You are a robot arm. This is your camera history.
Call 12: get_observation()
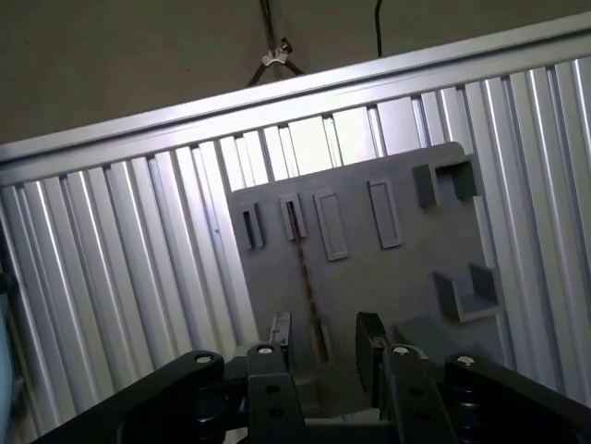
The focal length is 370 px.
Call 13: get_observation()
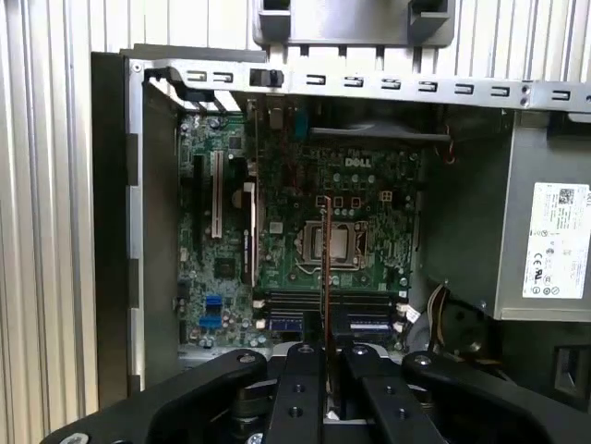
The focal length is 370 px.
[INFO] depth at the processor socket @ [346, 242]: 38.1 cm.
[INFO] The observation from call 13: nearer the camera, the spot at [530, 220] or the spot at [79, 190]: The spot at [530, 220].
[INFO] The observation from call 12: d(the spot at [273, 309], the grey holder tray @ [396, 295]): 10.7 cm.
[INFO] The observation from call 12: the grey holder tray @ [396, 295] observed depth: 31.6 cm.
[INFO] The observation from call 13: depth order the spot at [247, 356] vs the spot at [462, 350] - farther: The spot at [462, 350].
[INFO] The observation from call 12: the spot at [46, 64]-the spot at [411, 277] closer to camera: The spot at [411, 277].
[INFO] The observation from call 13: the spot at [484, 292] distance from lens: 26.3 cm.
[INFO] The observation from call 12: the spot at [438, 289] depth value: 31.5 cm.
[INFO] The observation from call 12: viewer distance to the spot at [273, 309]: 31.8 cm.
